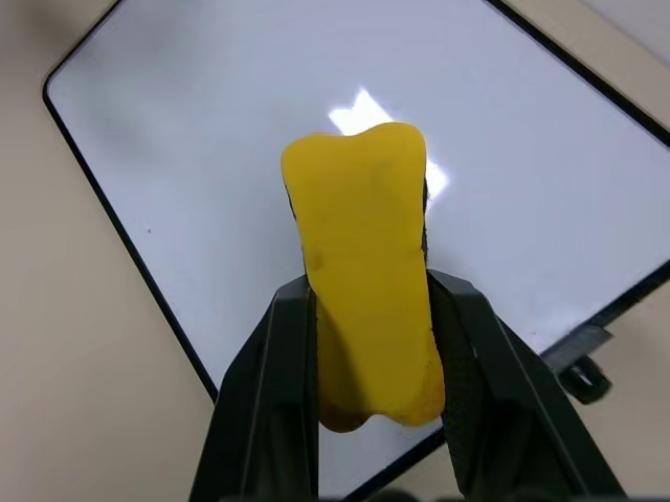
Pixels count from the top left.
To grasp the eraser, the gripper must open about 1.0 in.
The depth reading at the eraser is 3.4 in.
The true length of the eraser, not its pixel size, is 2.4 in.
